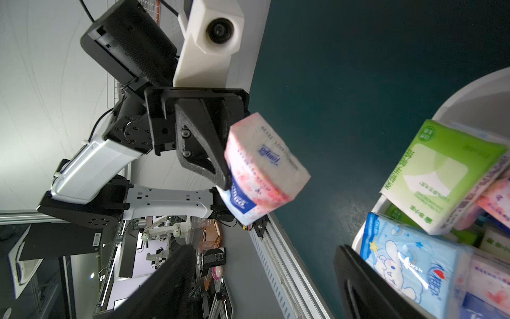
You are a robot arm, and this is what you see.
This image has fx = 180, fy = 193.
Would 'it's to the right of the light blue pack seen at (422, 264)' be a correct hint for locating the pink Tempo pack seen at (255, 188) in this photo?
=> no
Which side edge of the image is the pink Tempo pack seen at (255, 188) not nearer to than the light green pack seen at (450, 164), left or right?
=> right
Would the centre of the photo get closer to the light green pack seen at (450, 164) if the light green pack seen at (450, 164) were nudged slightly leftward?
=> yes
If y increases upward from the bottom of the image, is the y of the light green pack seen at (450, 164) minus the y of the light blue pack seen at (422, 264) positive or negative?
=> positive
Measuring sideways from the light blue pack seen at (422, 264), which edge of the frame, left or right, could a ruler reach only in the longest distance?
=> left
